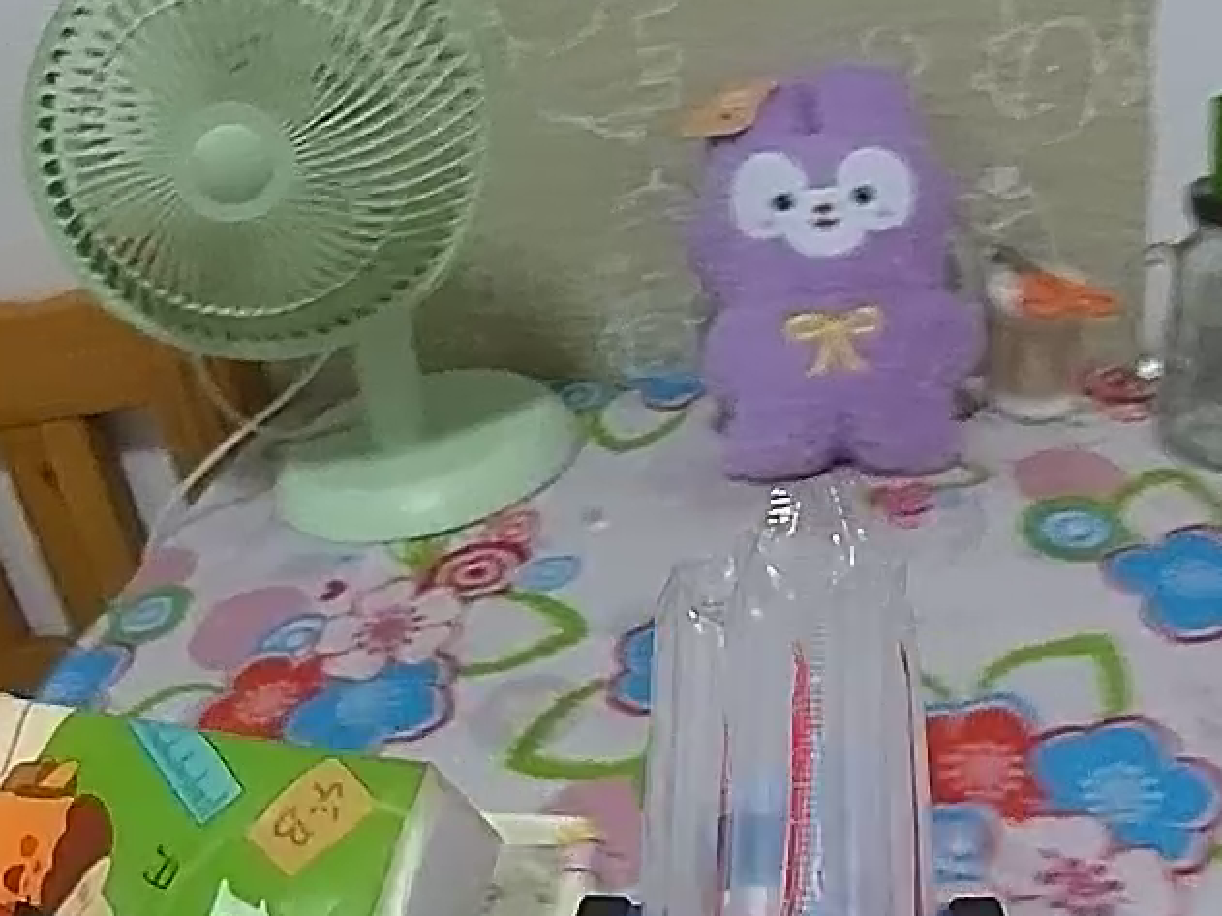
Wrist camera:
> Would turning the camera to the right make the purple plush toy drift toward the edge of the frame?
No.
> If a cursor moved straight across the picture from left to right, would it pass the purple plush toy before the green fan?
No.
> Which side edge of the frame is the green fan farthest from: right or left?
Right.
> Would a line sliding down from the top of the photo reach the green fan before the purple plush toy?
Yes.
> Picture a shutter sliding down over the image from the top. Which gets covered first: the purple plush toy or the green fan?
The green fan.
